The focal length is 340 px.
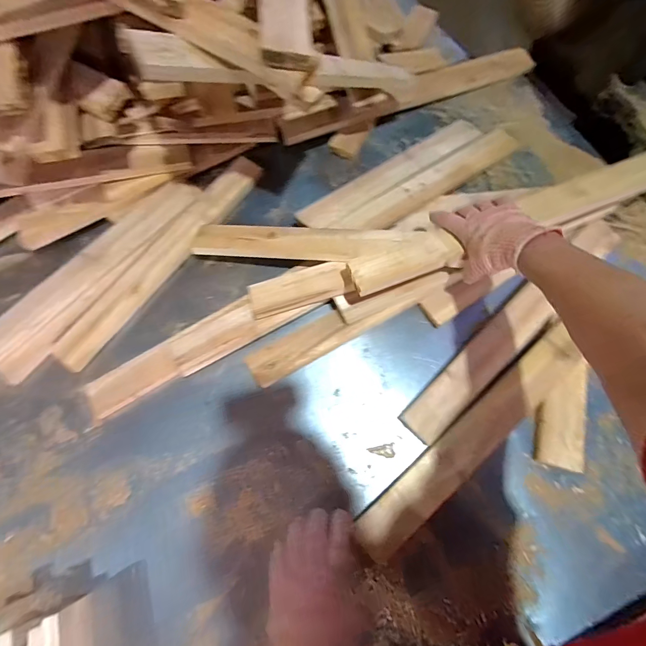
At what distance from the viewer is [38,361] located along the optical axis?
58.3cm

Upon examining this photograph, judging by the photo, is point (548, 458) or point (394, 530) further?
point (548, 458)

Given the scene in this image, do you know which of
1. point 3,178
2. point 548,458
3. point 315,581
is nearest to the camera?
point 315,581

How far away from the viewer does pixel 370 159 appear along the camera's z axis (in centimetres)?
73.5

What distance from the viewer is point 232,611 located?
0.471 meters

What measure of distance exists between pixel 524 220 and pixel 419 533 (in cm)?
47.2

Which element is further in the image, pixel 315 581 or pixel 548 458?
pixel 548 458

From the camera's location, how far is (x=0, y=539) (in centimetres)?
50.3

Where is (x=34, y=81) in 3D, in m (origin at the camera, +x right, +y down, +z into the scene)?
(-0.413, -0.347, 0.487)

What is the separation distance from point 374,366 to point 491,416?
0.637 feet

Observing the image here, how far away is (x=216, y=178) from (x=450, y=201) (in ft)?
1.574

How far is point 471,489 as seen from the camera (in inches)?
20.16

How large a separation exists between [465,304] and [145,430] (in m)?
0.579

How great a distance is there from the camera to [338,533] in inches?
17.15

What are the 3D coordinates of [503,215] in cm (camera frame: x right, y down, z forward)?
(25.8, -15.3, 48.5)

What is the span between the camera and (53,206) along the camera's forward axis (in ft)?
2.115

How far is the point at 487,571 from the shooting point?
0.481m

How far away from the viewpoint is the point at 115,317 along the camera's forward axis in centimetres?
60.7

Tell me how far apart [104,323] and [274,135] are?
50.1 centimetres

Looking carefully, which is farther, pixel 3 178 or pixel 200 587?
pixel 3 178

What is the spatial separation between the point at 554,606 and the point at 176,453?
1.911ft

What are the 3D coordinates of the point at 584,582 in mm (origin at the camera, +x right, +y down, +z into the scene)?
(368, 364, 478)

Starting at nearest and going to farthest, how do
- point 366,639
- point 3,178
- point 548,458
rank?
point 366,639, point 548,458, point 3,178
